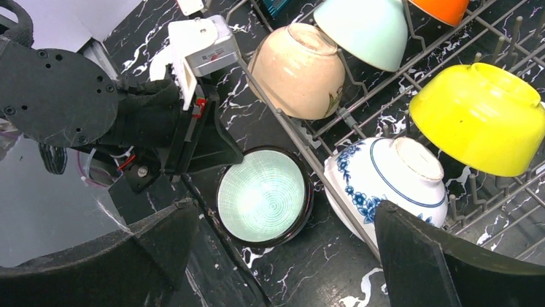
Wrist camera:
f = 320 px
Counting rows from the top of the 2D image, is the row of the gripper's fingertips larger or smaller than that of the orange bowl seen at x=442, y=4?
larger
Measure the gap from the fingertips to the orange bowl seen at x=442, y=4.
30.5cm
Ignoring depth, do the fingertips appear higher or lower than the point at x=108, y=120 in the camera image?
lower
